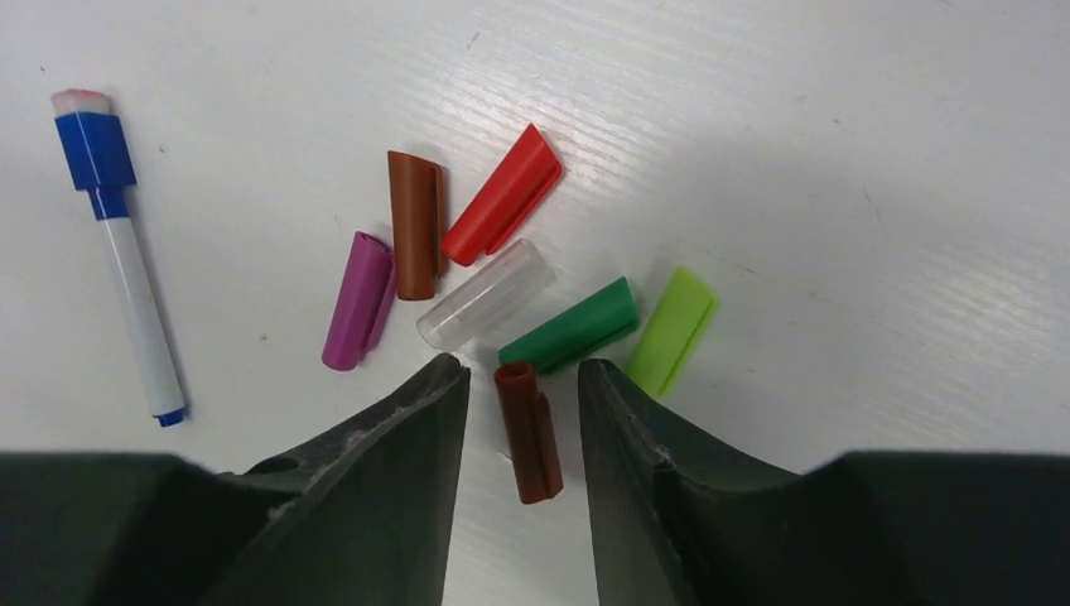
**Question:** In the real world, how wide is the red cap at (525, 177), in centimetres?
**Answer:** approximately 1.4 cm

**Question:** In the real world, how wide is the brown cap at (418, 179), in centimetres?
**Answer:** approximately 1.4 cm

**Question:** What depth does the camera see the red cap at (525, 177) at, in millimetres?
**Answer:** approximately 144 mm

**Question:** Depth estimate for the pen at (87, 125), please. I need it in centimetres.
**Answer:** approximately 16.7 cm

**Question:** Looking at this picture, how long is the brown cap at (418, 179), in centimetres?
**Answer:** approximately 4.0 cm

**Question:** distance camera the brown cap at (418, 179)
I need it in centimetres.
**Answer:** approximately 15.0 cm

